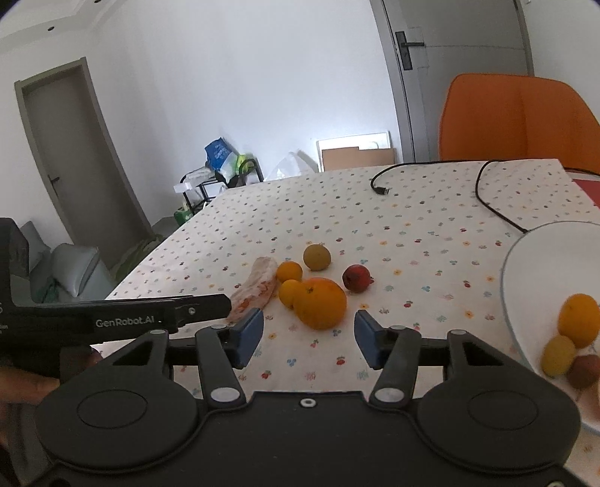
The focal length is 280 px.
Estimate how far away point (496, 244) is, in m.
0.232
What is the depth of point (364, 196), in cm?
38.5
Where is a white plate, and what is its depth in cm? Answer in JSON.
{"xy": [548, 252], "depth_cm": 17.0}
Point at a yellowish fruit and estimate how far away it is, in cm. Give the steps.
Pixel: (317, 257)
Opposite edges: (303, 257), (331, 257)
Apparent size = 331 - 303 = 28 px
Physical size ~ 2.7 cm
Distance = focal length * physical size / apparent size = 280 * 2.7 / 28 = 27.0 cm
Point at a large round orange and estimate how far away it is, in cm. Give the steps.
Pixel: (319, 303)
Opposite edges: (294, 297), (345, 310)
Apparent size = sqrt((345 - 294)**2 + (310 - 297)**2) = 53 px
Physical size ~ 4.0 cm
Distance = focal length * physical size / apparent size = 280 * 4.0 / 53 = 21.1 cm
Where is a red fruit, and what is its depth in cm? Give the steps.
Pixel: (357, 280)
Opposite edges: (346, 269), (367, 287)
Apparent size = sqrt((367 - 346)**2 + (287 - 269)**2) = 28 px
Physical size ~ 2.4 cm
Distance = focal length * physical size / apparent size = 280 * 2.4 / 28 = 24.0 cm
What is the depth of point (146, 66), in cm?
160.6
